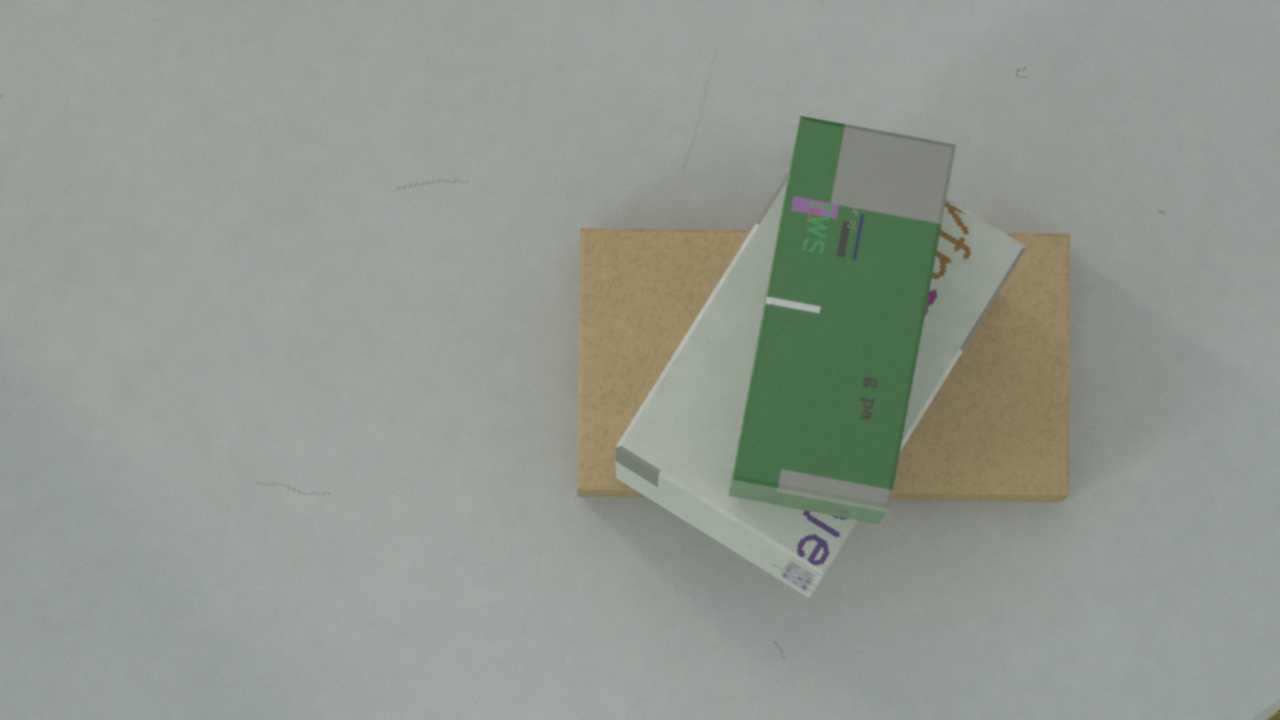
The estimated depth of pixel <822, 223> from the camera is 91.2 cm.
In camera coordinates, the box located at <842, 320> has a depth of 91.0 cm.
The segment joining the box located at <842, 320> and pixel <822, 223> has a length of 1.9 cm.
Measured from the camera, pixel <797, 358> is 90.9 cm away.
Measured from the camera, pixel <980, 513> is 104.0 cm away.
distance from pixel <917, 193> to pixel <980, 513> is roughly 14.4 cm
